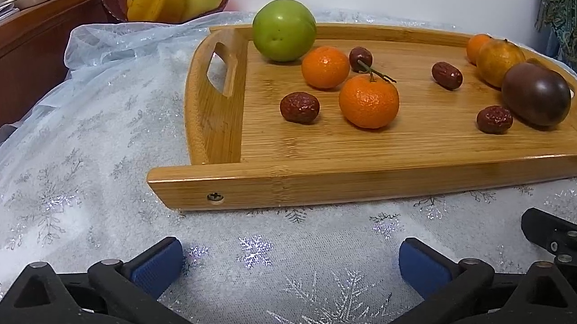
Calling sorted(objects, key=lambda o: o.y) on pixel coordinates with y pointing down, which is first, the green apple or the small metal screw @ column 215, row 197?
the green apple
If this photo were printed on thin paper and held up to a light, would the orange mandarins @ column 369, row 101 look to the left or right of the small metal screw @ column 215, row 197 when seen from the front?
right
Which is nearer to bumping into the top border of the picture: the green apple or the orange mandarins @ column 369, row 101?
the green apple
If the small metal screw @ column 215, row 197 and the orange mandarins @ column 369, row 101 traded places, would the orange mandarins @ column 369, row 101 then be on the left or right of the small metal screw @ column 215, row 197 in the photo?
left
